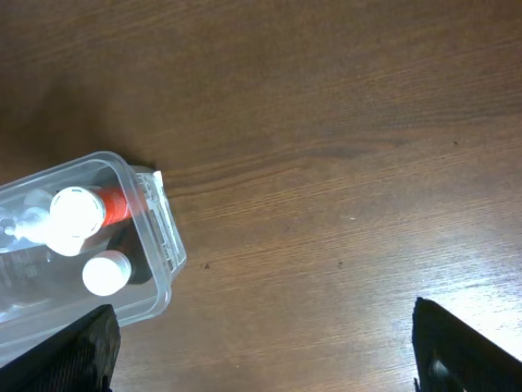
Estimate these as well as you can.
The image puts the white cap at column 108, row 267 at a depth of 0.255 metres.
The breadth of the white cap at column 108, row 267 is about 0.035 metres.
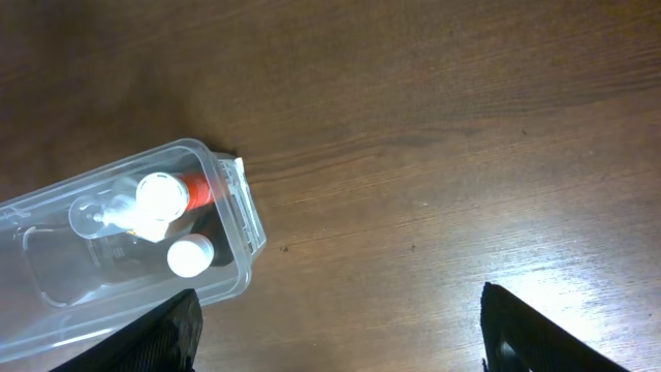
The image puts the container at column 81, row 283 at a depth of 0.393 metres.
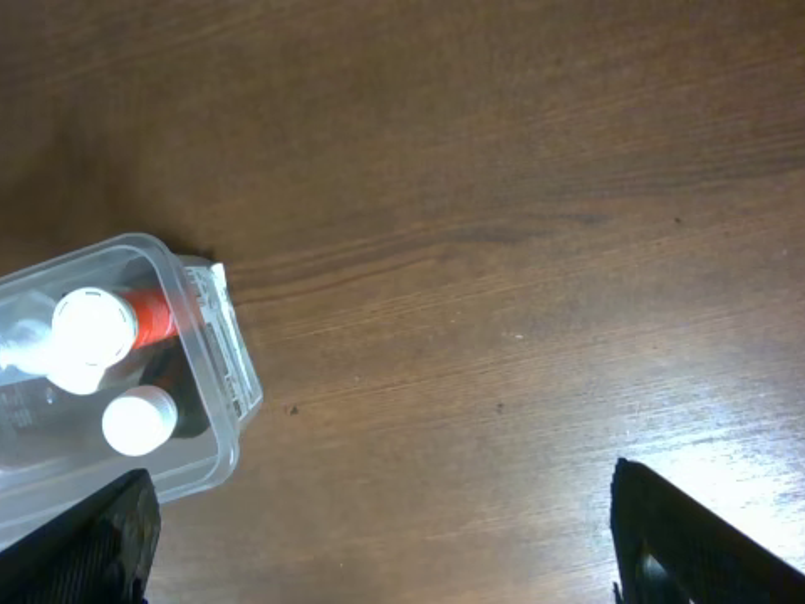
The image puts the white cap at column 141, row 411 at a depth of 0.253 metres.
